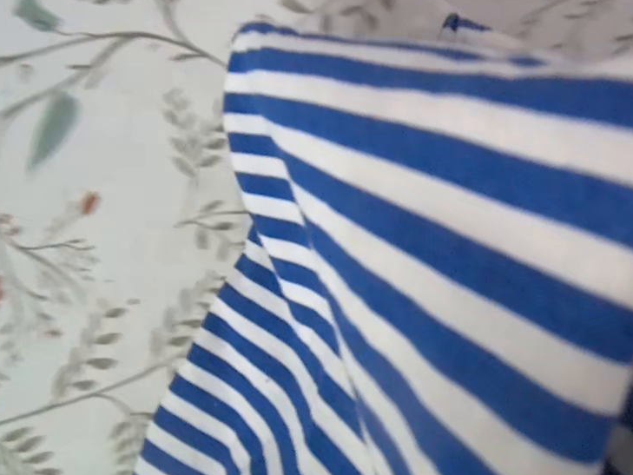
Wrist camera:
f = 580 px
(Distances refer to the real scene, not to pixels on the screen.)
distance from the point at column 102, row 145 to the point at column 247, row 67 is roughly 0.132 metres
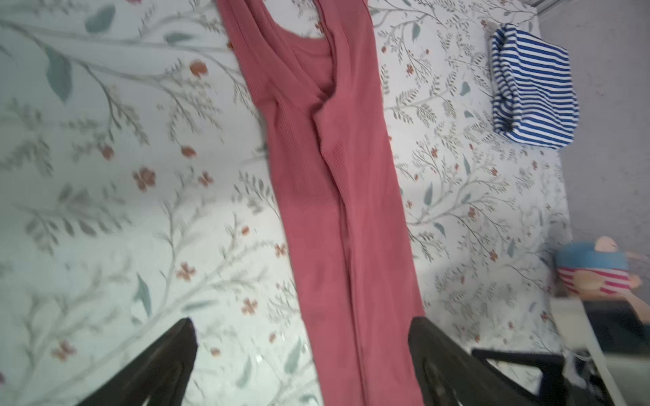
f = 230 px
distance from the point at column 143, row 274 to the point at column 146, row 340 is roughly 0.048 metres
